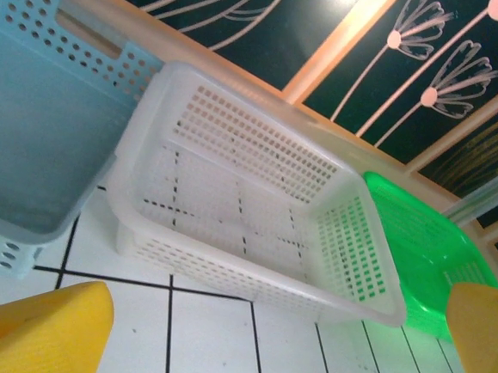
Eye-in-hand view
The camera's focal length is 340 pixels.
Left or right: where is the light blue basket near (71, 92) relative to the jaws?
left
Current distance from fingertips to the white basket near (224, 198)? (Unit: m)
0.384m
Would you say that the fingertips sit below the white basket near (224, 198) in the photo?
yes
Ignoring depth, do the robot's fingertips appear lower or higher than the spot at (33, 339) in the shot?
higher
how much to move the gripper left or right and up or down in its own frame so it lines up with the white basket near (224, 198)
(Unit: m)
left 0.071m, down 0.166m
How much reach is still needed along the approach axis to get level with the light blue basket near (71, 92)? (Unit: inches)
13.6in
